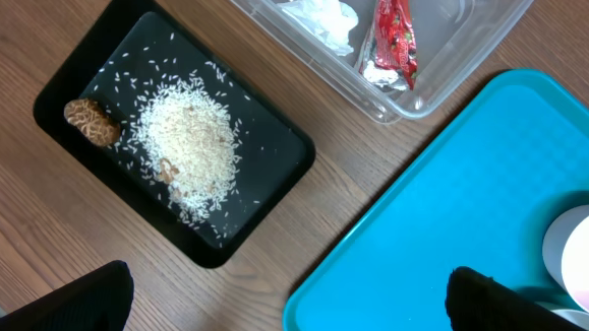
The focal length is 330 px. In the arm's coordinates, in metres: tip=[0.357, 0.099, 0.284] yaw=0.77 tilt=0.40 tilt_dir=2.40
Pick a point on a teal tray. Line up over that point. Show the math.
Teal tray: pixel (517, 163)
Spot straight below the gripper: (296, 178)
Error right in the picture ≈ 0.250 m
Error up in the picture ≈ 0.019 m
Picture right, in the arm's axes = (cos(yaw), sin(yaw)) = (cos(0.77), sin(0.77)) = (0.718, 0.696)
Picture up, in the arm's axes = (-sin(yaw), cos(yaw)) = (-0.696, 0.718)
Move = error right · picture right + error up · picture up = 0.250 · (0.718, 0.696) + 0.019 · (-0.696, 0.718) = (0.166, 0.188) m
Goal = tip + move = (0.357, 0.099) + (0.166, 0.188) = (0.523, 0.287) m
Length of the move = √(0.166² + 0.188²) = 0.251 m
Already lined up (within 0.02 m)? 0.251 ≥ 0.02, so no
